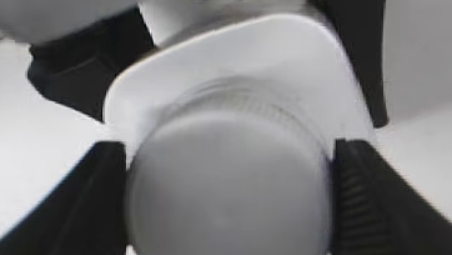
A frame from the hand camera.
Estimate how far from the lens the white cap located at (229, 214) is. Approx. 10.0 cm
